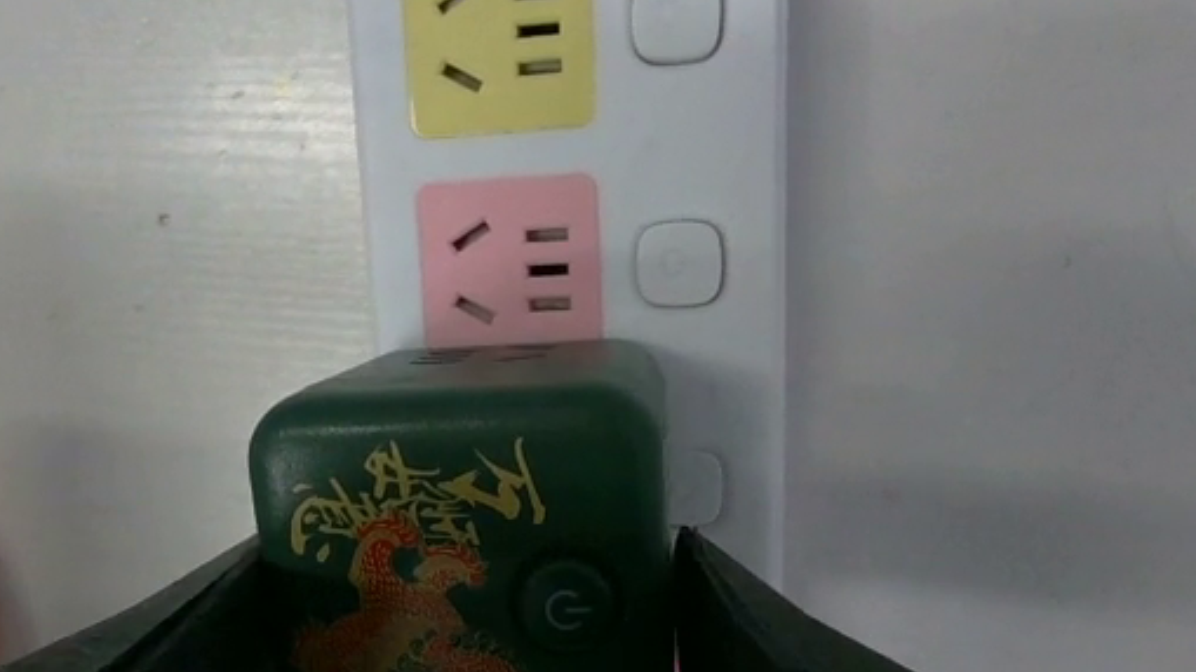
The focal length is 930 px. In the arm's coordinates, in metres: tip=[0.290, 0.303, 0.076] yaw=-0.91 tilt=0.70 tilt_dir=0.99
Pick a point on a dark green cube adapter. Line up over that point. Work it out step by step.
Dark green cube adapter: pixel (464, 536)
Where the gripper would land: (478, 558)
Error right in the picture ≈ 0.006 m
Error up in the picture ≈ 0.011 m
Picture right, in the arm's axes = (cos(yaw), sin(yaw)) = (cos(-0.91), sin(-0.91)) = (0.614, -0.790)
Picture up, in the arm's axes = (-sin(yaw), cos(yaw)) = (0.790, 0.614)
Move = error right × picture right + error up × picture up = 0.006 × (0.614, -0.790) + 0.011 × (0.790, 0.614) = (0.012, 0.002) m
New position = tip + move = (0.290, 0.303) + (0.012, 0.002) = (0.302, 0.305) m
Length of the move = √(0.012² + 0.002²) = 0.012 m
Lined up already (within 0.02 m)? 0.012 < 0.02, so yes
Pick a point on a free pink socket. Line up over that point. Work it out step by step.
Free pink socket: pixel (511, 250)
Where the gripper would land: (478, 558)
Error right in the picture ≈ -0.003 m
Error up in the picture ≈ 0.048 m
Picture right, in the arm's axes = (cos(yaw), sin(yaw)) = (cos(-0.91), sin(-0.91)) = (0.614, -0.790)
Picture up, in the arm's axes = (-sin(yaw), cos(yaw)) = (0.790, 0.614)
Move = error right × picture right + error up × picture up = -0.003 × (0.614, -0.790) + 0.048 × (0.790, 0.614) = (0.036, 0.032) m
New position = tip + move = (0.290, 0.303) + (0.036, 0.032) = (0.326, 0.335) m
Length of the move = √(0.036² + 0.032²) = 0.048 m
Lined up already (within 0.02 m)? 0.048 ≥ 0.02, so no
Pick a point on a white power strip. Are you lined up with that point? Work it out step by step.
White power strip: pixel (659, 102)
Where the gripper would land: (478, 558)
Error right in the picture ≈ 0.023 m
Error up in the picture ≈ 0.073 m
Picture right, in the arm's axes = (cos(yaw), sin(yaw)) = (cos(-0.91), sin(-0.91)) = (0.614, -0.790)
Picture up, in the arm's axes = (-sin(yaw), cos(yaw)) = (0.790, 0.614)
Move = error right × picture right + error up × picture up = 0.023 × (0.614, -0.790) + 0.073 × (0.790, 0.614) = (0.072, 0.027) m
New position = tip + move = (0.290, 0.303) + (0.072, 0.027) = (0.362, 0.330) m
Length of the move = √(0.072² + 0.027²) = 0.077 m
Lined up (within 0.02 m)? 0.077 ≥ 0.02, so no
